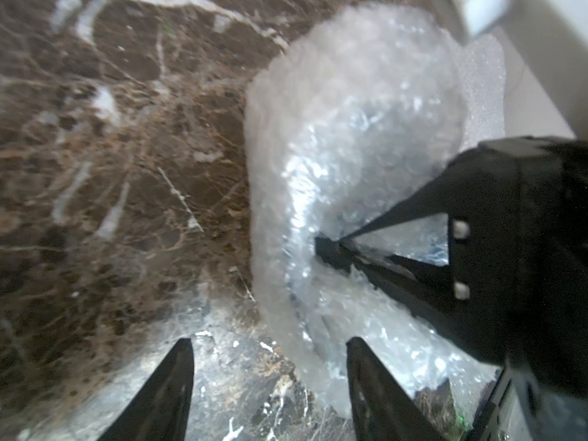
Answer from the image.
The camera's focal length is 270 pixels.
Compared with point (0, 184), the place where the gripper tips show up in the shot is lower.
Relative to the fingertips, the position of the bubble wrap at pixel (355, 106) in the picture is higher.
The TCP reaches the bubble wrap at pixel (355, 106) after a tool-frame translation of 2.7cm to the right, 7.5cm up and 2.3cm forward.
